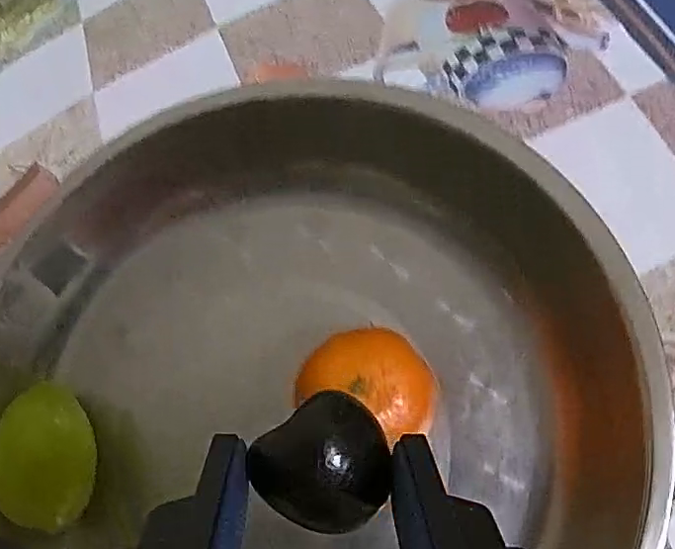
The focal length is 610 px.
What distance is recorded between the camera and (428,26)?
0.234m

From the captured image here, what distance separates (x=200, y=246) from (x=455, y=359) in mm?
100

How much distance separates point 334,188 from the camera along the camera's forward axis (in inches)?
8.27

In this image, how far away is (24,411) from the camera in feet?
0.597

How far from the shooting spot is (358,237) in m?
0.206

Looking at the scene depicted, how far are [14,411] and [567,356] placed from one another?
180mm

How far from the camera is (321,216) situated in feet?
0.693

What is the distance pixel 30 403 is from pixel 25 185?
0.386 ft

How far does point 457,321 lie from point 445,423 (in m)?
0.032

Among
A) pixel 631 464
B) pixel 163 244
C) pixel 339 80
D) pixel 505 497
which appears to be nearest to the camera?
pixel 631 464

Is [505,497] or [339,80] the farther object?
[339,80]

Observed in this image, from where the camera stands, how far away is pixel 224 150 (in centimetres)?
21.0

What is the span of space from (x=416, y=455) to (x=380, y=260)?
0.099 m

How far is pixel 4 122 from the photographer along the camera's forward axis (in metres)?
0.275

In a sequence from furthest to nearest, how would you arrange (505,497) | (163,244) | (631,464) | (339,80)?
(163,244) → (339,80) → (505,497) → (631,464)

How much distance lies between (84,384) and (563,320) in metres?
0.168

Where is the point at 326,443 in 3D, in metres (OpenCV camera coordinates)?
(-0.002, 0.033, 0.116)

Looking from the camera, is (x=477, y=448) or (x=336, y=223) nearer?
(x=477, y=448)

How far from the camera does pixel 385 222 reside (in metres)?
0.204

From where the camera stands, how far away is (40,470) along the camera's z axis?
0.171 metres

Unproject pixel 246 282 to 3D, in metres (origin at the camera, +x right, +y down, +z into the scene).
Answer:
(-0.032, 0.003, 0.211)

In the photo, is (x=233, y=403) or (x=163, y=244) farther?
(x=163, y=244)

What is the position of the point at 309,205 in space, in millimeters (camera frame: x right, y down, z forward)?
(-10, -24, 213)
